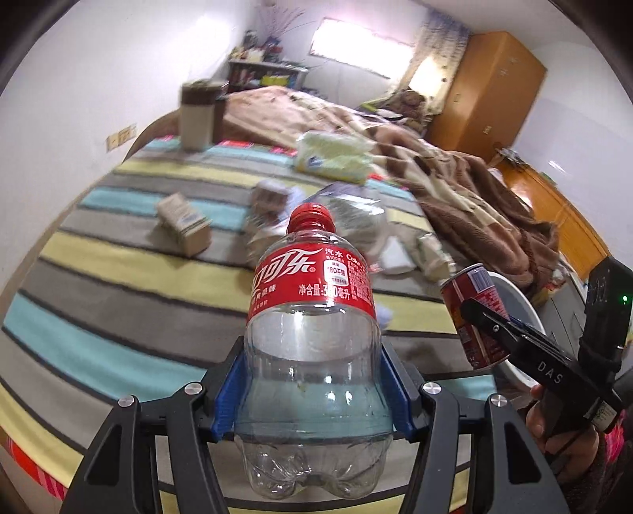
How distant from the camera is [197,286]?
0.664 feet

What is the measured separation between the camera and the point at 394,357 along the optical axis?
3.81 inches

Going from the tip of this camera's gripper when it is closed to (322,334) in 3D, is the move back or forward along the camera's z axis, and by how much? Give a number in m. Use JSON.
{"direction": "back", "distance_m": 0.041}

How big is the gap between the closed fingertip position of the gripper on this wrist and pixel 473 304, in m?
0.13

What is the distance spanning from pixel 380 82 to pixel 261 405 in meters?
2.88

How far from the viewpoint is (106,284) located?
16.8 cm

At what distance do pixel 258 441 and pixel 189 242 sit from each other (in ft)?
0.63

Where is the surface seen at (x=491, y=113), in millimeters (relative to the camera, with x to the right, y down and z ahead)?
(1496, -1379, 1274)

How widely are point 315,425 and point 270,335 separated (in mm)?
39

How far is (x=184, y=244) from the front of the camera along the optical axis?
0.21 metres

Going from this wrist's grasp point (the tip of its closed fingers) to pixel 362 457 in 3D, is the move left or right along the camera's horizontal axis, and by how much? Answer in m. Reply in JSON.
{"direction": "right", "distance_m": 0.018}

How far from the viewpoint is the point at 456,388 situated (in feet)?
0.67

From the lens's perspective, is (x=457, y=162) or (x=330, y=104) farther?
(x=330, y=104)

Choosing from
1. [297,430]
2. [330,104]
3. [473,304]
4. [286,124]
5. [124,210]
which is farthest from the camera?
[330,104]

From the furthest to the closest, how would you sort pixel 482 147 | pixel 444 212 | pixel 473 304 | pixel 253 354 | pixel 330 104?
1. pixel 482 147
2. pixel 330 104
3. pixel 444 212
4. pixel 473 304
5. pixel 253 354

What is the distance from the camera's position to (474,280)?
16.9 centimetres

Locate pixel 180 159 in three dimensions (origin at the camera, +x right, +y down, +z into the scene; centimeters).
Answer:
(-23.0, -20.3, 33.7)

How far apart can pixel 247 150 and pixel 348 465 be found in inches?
19.16

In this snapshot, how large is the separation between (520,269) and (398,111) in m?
2.14

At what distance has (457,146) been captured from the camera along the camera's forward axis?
5.205ft

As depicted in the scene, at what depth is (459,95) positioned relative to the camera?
4.916 ft

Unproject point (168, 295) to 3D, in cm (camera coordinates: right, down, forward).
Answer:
(-12.8, 1.6, 18.6)

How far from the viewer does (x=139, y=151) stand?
0.33 m

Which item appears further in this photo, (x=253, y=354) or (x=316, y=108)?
(x=316, y=108)

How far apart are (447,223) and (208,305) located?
60.7 centimetres

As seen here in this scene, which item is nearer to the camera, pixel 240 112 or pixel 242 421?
pixel 242 421

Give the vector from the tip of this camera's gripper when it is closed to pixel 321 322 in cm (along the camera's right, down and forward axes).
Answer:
(0.3, -1.7, -3.8)
